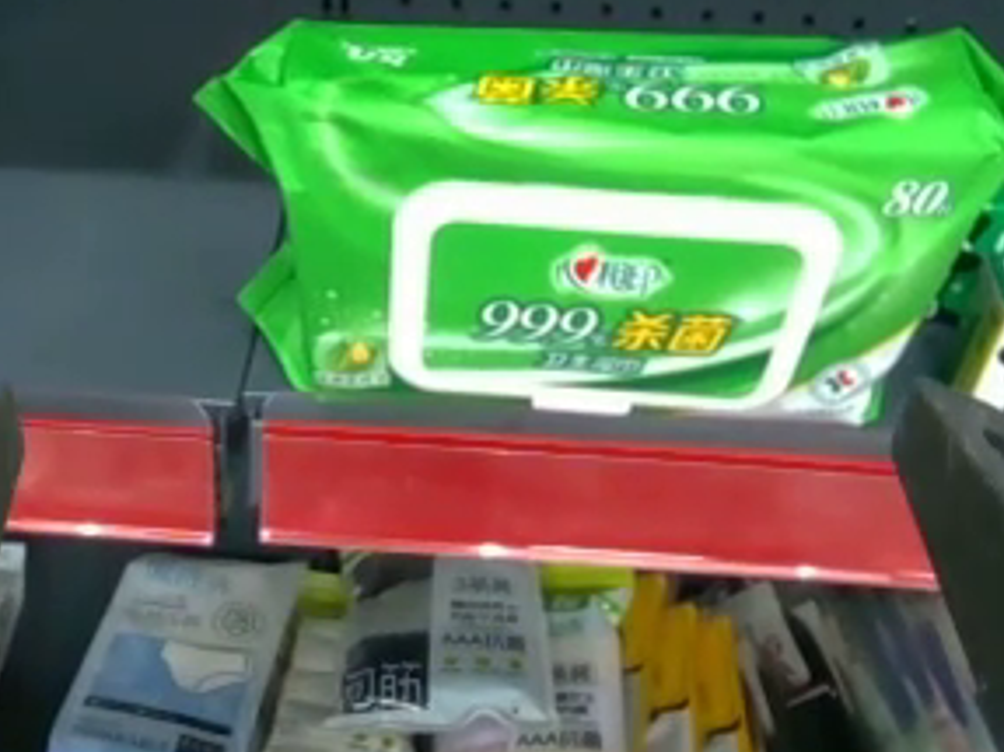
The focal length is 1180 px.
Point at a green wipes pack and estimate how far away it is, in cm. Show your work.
Position in the image: (599, 218)
Opposite edges: (283, 218), (969, 226)
Apparent size = √((969 − 283)² + (226 − 218)²) = 686 px
True size ≈ 17.8 cm
Depth = focal length × true size / apparent size = 1180 × 17.8 / 686 = 30.6 cm
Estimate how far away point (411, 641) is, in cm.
71.7
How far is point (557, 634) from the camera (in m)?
0.737
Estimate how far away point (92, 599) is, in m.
0.822
